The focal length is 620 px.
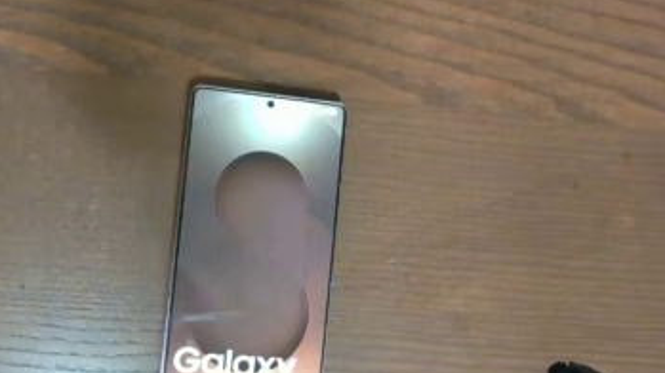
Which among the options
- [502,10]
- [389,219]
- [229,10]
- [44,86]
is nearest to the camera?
[44,86]

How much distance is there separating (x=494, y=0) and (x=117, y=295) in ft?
0.826

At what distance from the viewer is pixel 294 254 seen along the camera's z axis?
305mm

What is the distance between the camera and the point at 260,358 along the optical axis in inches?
11.59

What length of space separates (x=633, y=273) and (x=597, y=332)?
0.041 metres

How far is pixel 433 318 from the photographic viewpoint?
331 millimetres

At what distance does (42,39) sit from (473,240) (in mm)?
240

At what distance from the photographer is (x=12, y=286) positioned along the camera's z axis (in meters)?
0.269

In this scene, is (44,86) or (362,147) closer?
(44,86)

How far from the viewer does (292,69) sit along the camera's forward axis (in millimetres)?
312

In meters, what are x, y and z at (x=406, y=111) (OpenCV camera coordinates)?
(0.038, -0.040, 0.330)

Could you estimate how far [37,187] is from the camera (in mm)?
273

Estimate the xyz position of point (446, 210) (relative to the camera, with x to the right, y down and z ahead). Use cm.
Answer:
(5.9, 1.2, 33.5)

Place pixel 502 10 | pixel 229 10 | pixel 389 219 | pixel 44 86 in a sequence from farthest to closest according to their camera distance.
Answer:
pixel 502 10 → pixel 389 219 → pixel 229 10 → pixel 44 86

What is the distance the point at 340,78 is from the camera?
319 mm

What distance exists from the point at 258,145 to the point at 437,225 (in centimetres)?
10.6

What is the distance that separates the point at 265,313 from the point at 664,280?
23.6 centimetres

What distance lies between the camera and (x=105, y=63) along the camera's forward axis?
28.4 cm

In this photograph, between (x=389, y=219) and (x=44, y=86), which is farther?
(x=389, y=219)

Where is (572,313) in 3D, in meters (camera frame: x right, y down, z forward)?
(0.132, 0.070, 0.357)

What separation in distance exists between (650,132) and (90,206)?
314mm

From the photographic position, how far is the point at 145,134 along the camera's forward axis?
0.289m
